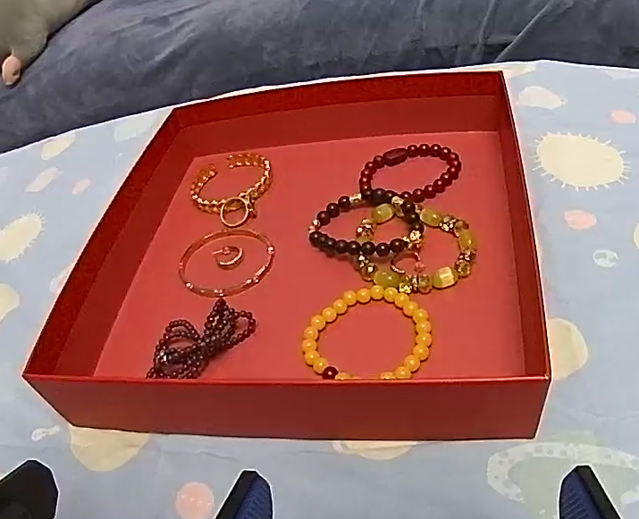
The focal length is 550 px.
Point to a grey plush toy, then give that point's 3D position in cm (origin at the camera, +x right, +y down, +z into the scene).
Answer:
(29, 7), at (-61.7, -53.6, 95.4)

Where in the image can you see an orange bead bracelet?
[315,335]

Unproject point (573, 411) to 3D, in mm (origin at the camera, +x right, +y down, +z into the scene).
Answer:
(110, 65, 217)

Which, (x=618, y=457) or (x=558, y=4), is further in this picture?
(x=558, y=4)

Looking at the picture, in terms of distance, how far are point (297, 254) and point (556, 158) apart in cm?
18.1

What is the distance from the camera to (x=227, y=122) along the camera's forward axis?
40.7 cm

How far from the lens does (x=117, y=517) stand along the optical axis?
0.763 feet

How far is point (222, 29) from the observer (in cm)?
86.7

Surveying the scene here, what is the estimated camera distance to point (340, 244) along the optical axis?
0.31 meters

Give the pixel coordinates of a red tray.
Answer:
(288, 409)

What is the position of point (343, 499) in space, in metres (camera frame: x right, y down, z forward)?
(0.008, 0.099, 0.215)

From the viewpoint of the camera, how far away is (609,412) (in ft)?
0.70

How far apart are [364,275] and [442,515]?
0.14 meters

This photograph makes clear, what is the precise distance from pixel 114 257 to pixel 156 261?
0.03 meters

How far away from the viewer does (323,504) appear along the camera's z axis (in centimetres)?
21.6

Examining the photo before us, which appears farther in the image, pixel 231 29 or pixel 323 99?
pixel 231 29

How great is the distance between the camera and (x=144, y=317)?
1.049 ft

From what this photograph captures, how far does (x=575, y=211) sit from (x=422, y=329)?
0.13m

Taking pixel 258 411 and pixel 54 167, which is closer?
pixel 258 411

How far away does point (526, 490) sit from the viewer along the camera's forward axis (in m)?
0.20
